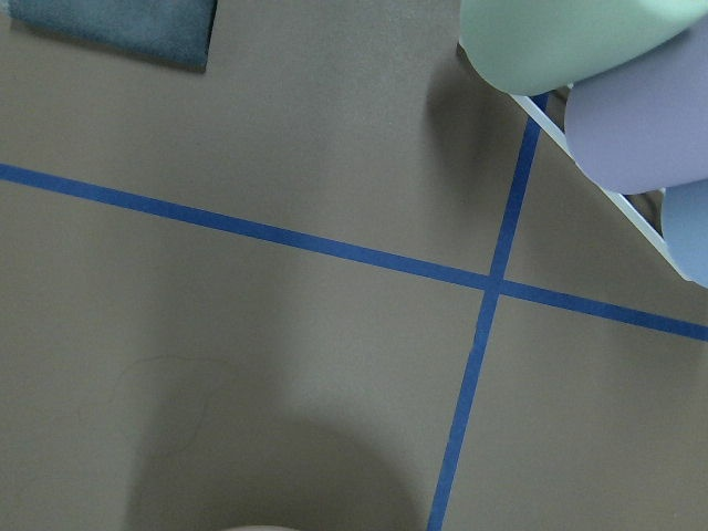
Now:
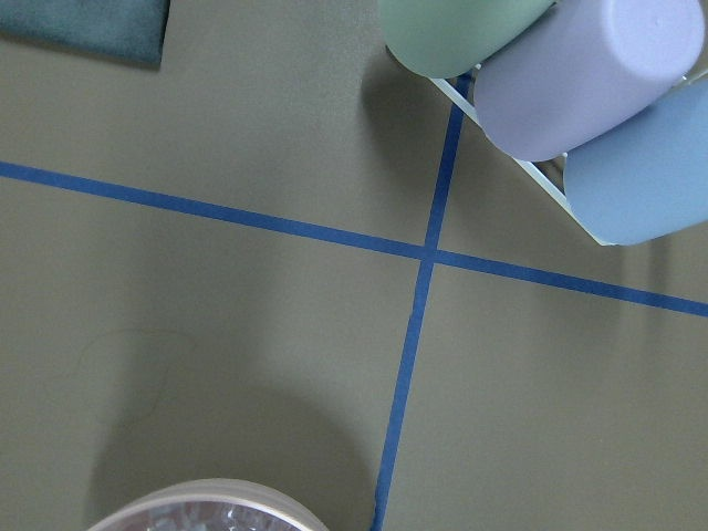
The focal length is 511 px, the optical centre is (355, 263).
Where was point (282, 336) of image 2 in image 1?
[330, 369]
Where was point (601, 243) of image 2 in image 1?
[685, 279]
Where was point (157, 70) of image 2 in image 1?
[202, 72]
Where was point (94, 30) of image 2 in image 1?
[134, 28]
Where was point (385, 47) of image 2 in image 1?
[458, 53]
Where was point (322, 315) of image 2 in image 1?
[374, 348]
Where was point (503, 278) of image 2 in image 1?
[575, 313]
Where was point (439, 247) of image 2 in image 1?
[506, 277]
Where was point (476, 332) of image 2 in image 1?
[541, 371]
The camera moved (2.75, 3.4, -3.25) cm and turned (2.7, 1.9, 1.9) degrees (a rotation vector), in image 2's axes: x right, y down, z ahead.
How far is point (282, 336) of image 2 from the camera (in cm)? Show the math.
Same point in image 1: (330, 369)
Lens distortion: small
With the camera's turn undone = (330, 369) rotated by (-2.7, -1.9, -1.9) degrees = (317, 396)
Disparity in y = 396 − 336 = 60 px
Pixels from centre = 396 − 263 = 133 px
Depth = (focal length × move down − pixels from centre × move ahead) / disparity = (511 × 3.4 − 133 × (-3.25)) / 60 = (1737.4 − (-432.25)) / 60 = 2169.65 / 60 = 36.2 cm
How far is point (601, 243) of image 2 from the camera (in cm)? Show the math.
Same point in image 1: (685, 279)
Lens distortion: small
With the camera's turn undone = (685, 279) rotated by (-2.7, -1.9, -1.9) degrees = (663, 292)
Disparity in x = 663 − 601 = 62 px
Pixels from centre = 663 − 355 = 308 px
Depth = (focal length × move right − pixels from centre × move ahead) / disparity = (511 × 2.75 − 308 × (-3.25)) / 62 = (1405.25 − (-1001)) / 62 = 2406.25 / 62 = 38.8 cm
